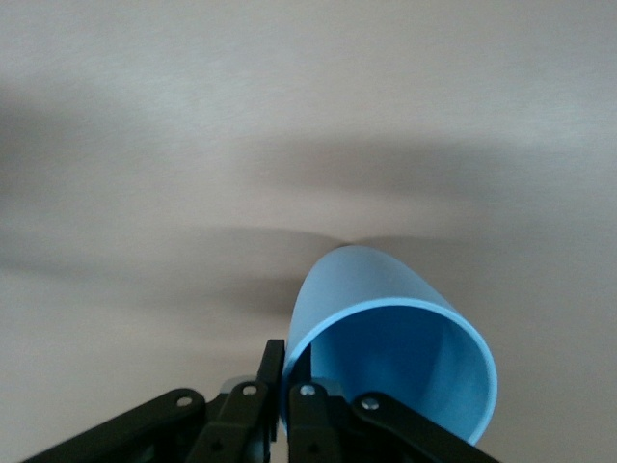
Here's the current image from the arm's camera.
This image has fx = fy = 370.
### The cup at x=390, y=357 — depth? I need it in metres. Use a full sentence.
In camera coordinates, the cup at x=390, y=357 has a depth of 0.206 metres.

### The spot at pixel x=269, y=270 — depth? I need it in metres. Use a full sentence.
In camera coordinates, the spot at pixel x=269, y=270 has a depth of 0.242 metres.

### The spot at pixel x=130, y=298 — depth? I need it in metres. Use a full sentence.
In camera coordinates, the spot at pixel x=130, y=298 has a depth of 0.245 metres.

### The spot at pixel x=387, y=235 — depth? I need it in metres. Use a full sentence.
In camera coordinates, the spot at pixel x=387, y=235 has a depth of 0.237 metres.

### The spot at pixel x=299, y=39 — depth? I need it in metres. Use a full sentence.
In camera coordinates, the spot at pixel x=299, y=39 has a depth of 0.206 metres.

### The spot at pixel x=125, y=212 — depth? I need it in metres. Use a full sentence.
In camera coordinates, the spot at pixel x=125, y=212 has a depth of 0.230 metres.

